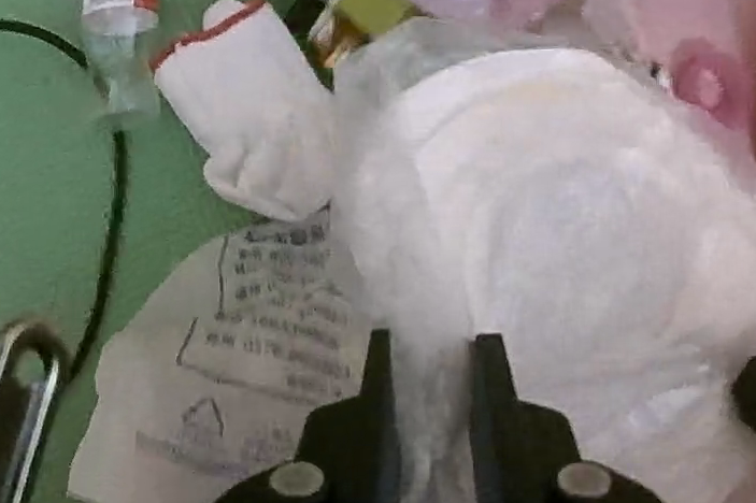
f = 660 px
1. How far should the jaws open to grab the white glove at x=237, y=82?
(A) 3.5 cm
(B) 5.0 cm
(B) 5.0 cm
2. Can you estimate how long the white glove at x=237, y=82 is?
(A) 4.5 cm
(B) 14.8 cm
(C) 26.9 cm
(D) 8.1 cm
(D) 8.1 cm
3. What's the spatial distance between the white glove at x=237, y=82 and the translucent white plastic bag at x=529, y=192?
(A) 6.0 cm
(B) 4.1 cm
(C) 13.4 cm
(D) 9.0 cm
(C) 13.4 cm
